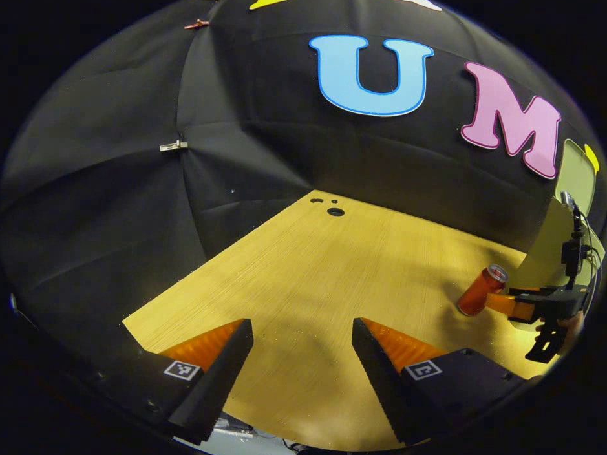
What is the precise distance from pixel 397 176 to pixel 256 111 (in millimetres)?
518

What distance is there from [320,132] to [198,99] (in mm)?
433

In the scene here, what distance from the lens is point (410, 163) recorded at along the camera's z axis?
0.505 m

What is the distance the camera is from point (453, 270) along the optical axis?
1.330ft

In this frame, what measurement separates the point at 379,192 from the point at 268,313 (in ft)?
1.726

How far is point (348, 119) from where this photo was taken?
50.1 cm

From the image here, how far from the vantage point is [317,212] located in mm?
633

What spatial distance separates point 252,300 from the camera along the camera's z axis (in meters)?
0.322

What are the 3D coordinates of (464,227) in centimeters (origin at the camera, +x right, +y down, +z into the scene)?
(53.2, -0.5, 53.3)

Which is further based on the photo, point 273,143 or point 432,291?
point 273,143

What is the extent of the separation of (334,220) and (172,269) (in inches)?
24.89

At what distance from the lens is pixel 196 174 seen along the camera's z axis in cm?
62.3

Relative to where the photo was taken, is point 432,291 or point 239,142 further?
point 239,142

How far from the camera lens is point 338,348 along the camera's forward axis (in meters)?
0.249

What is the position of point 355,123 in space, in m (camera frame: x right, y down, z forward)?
(0.148, -0.331, 0.498)

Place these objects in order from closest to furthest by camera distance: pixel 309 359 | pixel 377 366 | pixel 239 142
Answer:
1. pixel 377 366
2. pixel 309 359
3. pixel 239 142

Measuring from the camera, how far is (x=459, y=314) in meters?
0.287

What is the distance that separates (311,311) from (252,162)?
1.993 feet

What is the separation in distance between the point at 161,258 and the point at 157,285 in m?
0.131

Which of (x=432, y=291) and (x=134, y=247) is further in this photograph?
(x=134, y=247)

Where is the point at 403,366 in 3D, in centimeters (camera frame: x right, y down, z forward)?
(5.2, 8.1, 7.4)

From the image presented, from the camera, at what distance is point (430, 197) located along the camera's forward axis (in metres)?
0.540

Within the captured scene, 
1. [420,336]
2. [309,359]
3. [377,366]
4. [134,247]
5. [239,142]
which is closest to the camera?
[377,366]
